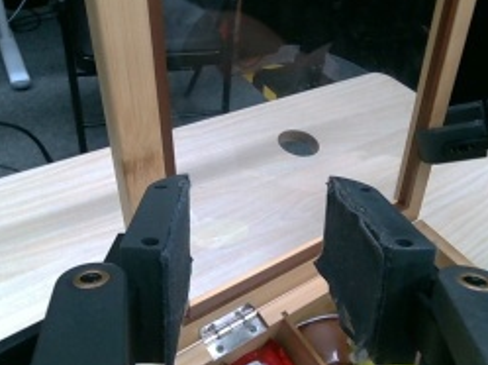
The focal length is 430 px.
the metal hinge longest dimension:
34 mm
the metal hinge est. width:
18 mm
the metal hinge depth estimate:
249 mm
